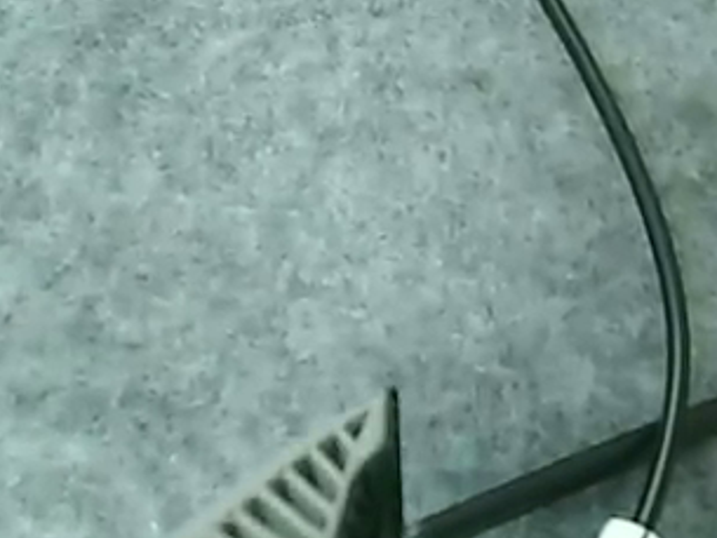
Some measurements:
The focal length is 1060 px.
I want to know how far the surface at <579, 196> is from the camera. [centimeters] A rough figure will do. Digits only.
18
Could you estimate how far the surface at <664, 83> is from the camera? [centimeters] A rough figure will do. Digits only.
18
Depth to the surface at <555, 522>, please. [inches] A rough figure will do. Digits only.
6
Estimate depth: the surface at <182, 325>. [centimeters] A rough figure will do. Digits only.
17
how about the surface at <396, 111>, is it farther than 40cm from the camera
No
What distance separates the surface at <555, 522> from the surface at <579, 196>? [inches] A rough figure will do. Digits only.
2
